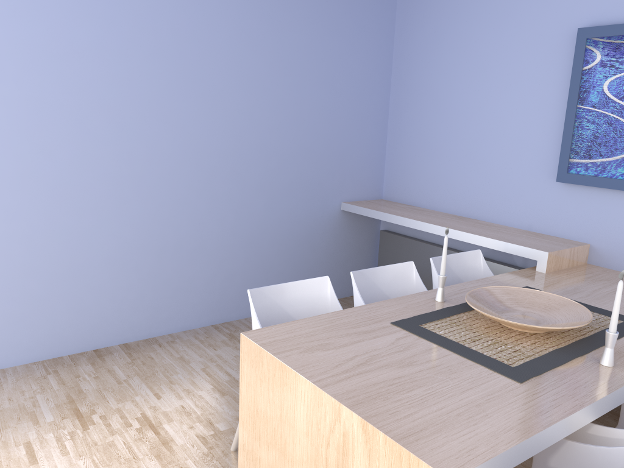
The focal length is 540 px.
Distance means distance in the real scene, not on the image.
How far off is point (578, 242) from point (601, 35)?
1205 mm

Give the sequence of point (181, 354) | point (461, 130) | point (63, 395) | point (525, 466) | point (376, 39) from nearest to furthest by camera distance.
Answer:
point (525, 466)
point (63, 395)
point (181, 354)
point (461, 130)
point (376, 39)

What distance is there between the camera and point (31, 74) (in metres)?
2.95

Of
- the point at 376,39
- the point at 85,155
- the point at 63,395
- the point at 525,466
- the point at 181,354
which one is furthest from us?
the point at 376,39

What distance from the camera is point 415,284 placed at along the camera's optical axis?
2881 mm

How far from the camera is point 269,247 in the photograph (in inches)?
162

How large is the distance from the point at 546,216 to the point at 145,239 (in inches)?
103

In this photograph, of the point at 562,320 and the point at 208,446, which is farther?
the point at 208,446

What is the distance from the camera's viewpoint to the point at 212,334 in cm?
379

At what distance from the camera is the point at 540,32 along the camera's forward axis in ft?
11.2

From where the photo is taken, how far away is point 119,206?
11.1 feet

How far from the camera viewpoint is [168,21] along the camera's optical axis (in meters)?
3.33

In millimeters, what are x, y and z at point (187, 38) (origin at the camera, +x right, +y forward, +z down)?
(-785, 3419, -1236)

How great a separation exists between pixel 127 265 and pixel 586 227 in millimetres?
2877

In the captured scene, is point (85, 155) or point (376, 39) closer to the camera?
point (85, 155)

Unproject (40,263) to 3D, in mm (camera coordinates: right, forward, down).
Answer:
(-1592, 3169, 173)

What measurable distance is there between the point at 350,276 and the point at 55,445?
2727mm

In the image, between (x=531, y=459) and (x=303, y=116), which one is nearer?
(x=531, y=459)

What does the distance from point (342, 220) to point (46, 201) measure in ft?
7.40

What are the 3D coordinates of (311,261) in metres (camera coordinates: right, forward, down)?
(-0.01, 4.38, 0.22)

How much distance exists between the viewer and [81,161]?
3190mm

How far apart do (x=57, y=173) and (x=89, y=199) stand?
0.77 feet

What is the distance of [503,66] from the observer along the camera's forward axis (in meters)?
3.65
